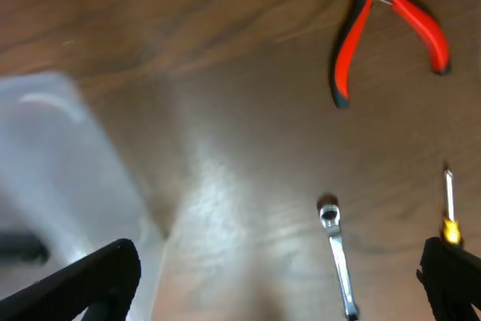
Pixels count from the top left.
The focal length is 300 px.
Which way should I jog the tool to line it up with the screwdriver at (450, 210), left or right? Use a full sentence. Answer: The lateral correction needed for the screwdriver at (450, 210) is to the right.
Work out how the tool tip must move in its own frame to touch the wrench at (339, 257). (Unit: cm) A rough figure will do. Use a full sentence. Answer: You'd move 6 cm to the right, 14 cm down and 15 cm forward.
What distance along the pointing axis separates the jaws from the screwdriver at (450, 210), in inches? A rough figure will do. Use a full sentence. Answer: Along the gripper's pointing direction, the screwdriver at (450, 210) lies ahead of the fingertips by 6 in.
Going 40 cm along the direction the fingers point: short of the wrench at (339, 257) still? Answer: No
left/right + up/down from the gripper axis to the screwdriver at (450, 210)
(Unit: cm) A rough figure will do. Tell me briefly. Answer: Shift 16 cm to the right and 9 cm down.
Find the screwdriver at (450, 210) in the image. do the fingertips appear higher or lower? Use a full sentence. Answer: The fingertips are lower in the image.
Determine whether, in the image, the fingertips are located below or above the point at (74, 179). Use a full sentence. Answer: The fingertips appear below the point at (74, 179) in the image.
